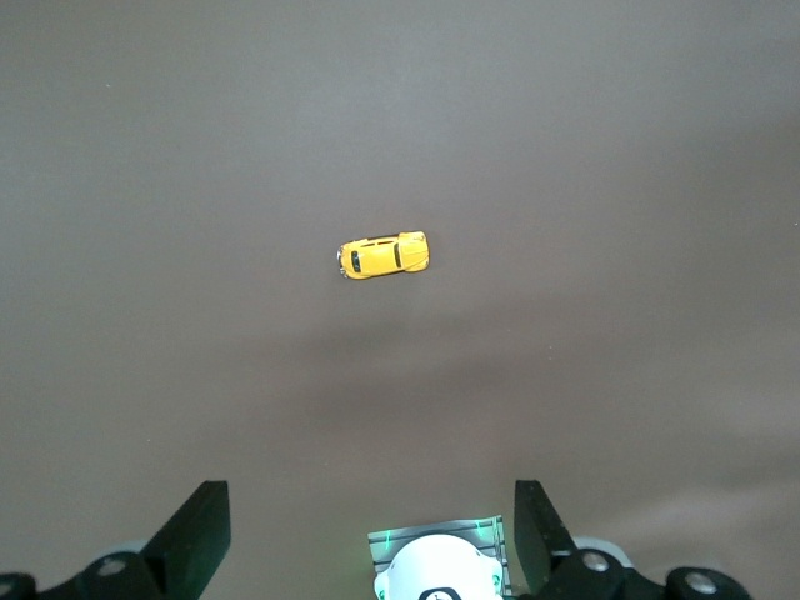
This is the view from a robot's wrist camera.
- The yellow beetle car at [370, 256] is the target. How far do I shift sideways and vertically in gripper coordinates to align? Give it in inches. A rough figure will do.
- The gripper should go 1 in left and 3 in up.
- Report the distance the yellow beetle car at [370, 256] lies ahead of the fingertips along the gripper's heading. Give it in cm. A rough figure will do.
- Roughly 41 cm.
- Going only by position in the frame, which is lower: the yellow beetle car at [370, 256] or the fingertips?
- In the frame, the fingertips appear lower than the yellow beetle car at [370, 256].
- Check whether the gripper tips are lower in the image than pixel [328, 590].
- No.
